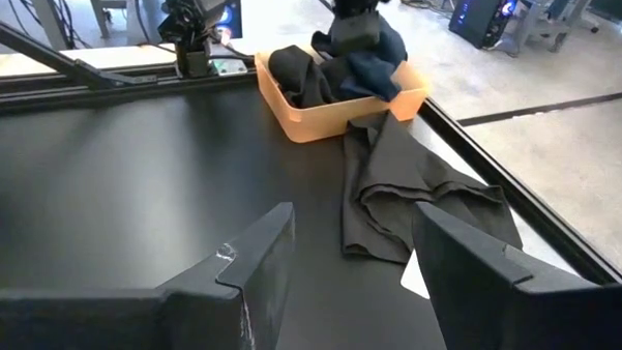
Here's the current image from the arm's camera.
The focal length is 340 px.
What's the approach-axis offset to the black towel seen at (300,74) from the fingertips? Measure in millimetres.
approx. 422 mm
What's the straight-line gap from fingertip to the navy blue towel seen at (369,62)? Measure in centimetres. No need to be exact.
approx. 42 cm
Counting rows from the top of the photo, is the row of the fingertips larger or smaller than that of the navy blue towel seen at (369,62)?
larger
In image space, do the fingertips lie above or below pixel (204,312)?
above
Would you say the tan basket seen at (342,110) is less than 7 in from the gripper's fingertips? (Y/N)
N
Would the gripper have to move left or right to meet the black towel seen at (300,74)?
left
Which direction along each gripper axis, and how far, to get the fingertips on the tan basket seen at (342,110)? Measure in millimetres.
right 7 mm, down 47 mm and forward 389 mm
